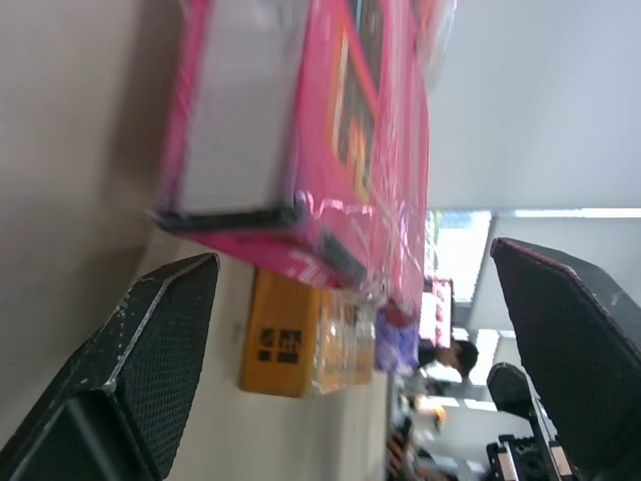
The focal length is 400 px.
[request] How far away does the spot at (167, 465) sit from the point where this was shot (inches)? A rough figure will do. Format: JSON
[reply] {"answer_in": 3}
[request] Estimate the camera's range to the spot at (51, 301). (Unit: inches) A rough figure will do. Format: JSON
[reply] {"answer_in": 3}
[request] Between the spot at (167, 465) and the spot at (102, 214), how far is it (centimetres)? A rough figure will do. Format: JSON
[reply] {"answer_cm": 5}
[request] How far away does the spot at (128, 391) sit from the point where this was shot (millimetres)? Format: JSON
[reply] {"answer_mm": 60}
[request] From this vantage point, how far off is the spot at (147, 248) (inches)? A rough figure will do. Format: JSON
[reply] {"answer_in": 4}
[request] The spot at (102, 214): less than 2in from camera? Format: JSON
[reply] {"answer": false}
